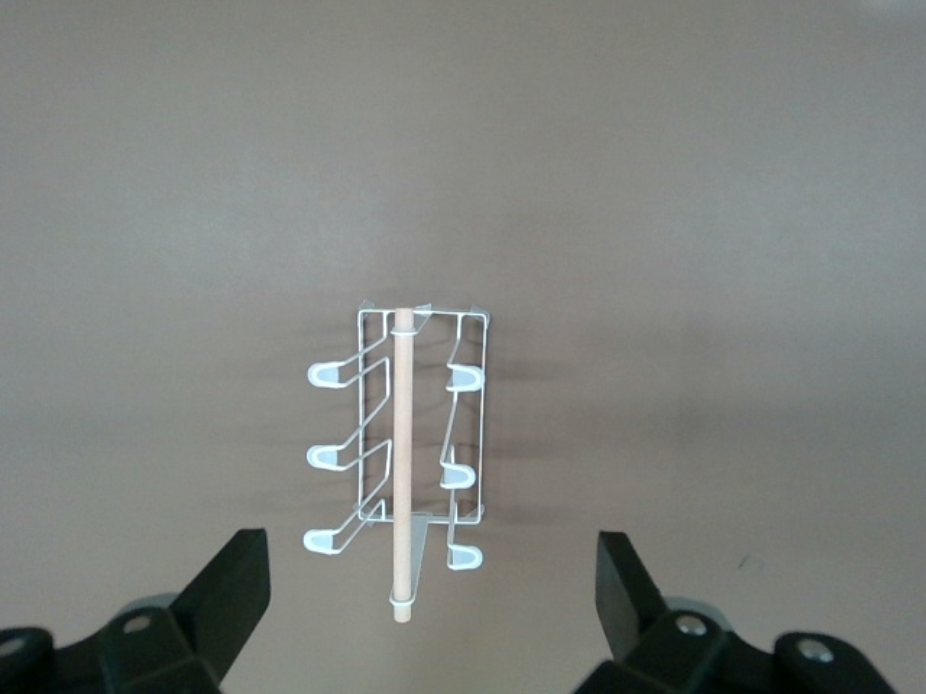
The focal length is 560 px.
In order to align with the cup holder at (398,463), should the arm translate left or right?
left
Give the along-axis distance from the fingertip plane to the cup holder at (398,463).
0.256 m
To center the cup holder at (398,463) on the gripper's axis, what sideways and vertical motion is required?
left 0.042 m / down 0.043 m
